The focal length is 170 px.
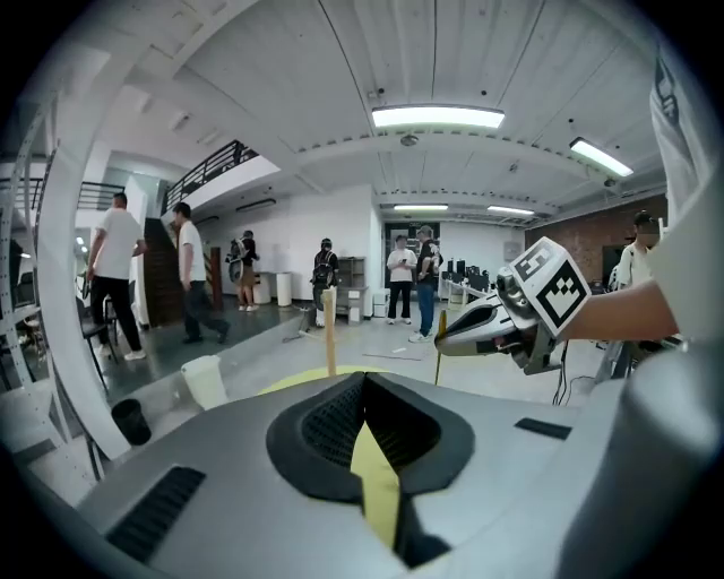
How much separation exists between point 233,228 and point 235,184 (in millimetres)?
1945

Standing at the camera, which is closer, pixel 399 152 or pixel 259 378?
pixel 259 378

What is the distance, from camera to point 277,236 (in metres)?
3.689

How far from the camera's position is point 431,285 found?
2.335m

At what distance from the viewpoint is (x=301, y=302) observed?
3727 mm

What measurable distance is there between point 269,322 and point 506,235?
21.265 ft

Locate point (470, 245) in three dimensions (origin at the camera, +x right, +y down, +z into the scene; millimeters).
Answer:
(3199, -1282, 4541)

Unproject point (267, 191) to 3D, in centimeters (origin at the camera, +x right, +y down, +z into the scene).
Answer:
(-213.3, -217.9, 323.4)

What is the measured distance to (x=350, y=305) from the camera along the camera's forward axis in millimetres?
3194

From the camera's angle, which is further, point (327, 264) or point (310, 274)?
point (310, 274)

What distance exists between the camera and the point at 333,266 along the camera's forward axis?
2790 mm

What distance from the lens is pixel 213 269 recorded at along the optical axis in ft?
8.979

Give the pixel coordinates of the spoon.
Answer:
(442, 323)

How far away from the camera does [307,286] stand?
3706 mm

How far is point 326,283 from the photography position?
271.6 cm

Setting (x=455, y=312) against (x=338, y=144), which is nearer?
(x=338, y=144)

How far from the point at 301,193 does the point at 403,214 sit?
2810 mm

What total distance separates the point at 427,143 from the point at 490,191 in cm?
234.9
